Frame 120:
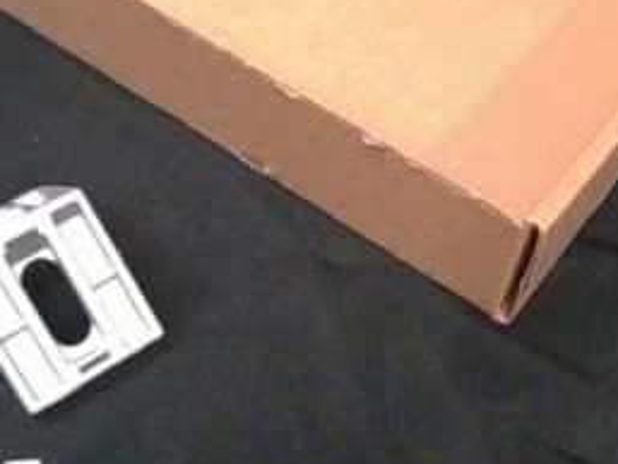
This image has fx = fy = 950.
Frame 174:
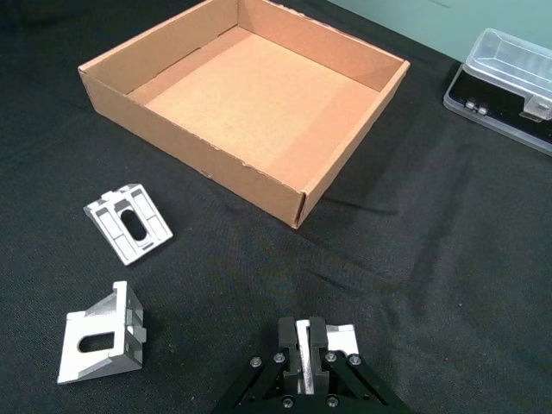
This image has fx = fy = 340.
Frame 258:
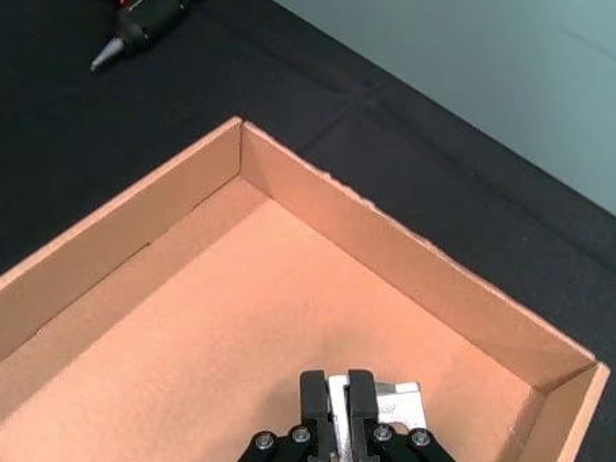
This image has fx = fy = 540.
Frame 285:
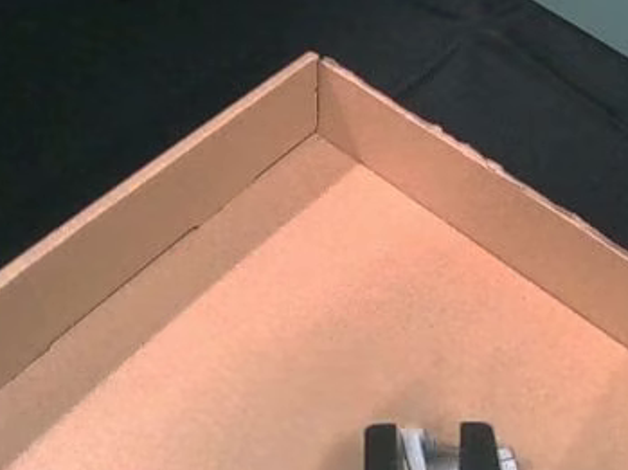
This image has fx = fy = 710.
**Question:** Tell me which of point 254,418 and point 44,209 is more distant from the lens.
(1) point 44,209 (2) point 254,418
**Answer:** 1

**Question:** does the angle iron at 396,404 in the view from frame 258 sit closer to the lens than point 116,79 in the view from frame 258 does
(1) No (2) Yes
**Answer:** 2

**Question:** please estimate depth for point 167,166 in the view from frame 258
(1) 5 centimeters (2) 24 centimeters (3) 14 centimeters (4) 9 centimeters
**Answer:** 2

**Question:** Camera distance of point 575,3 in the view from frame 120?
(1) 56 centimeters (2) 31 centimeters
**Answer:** 2

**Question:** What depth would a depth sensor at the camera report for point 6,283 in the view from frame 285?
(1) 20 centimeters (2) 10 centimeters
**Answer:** 1

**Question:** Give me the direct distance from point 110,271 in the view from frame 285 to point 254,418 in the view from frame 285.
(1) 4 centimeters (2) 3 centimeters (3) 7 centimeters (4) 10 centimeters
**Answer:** 3

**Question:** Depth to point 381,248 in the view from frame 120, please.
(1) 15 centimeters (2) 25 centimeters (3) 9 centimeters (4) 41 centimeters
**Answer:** 2

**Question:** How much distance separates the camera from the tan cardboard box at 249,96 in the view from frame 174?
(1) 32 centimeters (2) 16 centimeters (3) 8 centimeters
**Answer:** 1

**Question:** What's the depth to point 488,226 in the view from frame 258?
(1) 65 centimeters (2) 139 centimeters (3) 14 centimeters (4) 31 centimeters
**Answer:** 4

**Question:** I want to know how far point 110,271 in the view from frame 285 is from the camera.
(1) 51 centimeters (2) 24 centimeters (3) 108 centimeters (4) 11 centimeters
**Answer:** 2

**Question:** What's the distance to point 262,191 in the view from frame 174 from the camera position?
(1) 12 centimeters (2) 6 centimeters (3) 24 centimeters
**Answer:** 3

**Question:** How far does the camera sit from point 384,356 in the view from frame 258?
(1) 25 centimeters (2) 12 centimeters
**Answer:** 1

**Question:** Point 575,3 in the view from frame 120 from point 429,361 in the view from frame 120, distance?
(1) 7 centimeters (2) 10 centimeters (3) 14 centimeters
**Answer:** 3

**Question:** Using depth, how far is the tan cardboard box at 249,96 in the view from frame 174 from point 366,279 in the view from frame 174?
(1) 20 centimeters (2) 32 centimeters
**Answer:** 1

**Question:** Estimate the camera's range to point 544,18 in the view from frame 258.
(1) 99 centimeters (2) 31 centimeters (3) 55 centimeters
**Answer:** 3

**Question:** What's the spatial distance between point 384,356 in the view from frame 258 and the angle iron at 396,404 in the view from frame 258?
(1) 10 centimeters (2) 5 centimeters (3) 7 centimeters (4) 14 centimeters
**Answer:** 1

